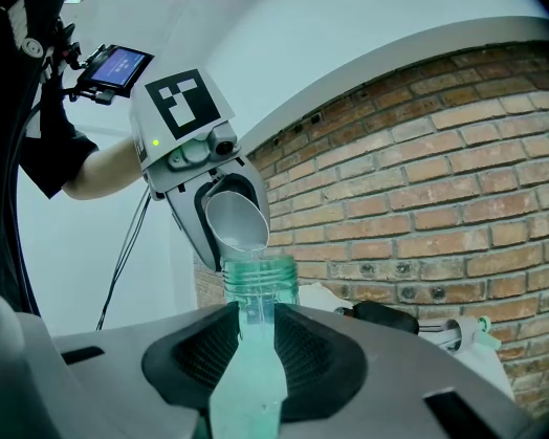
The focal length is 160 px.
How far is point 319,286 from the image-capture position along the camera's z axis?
466mm

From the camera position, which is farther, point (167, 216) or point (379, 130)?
point (167, 216)

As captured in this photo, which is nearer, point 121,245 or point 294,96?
point 294,96

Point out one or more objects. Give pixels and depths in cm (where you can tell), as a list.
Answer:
- cup (236, 221)
- container (258, 275): 11.0 cm

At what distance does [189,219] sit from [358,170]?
465 mm

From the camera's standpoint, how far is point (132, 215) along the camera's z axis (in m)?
1.049

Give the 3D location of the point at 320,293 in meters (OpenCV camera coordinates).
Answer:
(0.132, 0.208, 0.419)

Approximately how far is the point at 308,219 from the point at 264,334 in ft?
1.512

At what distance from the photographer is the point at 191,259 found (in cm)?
128.1

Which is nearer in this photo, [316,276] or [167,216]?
[316,276]

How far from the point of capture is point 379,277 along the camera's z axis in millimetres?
375

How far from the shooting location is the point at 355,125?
0.435m

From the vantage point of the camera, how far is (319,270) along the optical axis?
49.7 cm

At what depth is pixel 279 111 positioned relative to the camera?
47.6cm

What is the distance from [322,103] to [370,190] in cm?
31.7

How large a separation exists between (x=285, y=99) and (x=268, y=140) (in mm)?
258

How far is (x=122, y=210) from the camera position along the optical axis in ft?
3.237

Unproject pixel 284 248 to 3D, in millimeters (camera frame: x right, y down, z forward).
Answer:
(39, 111, 597)
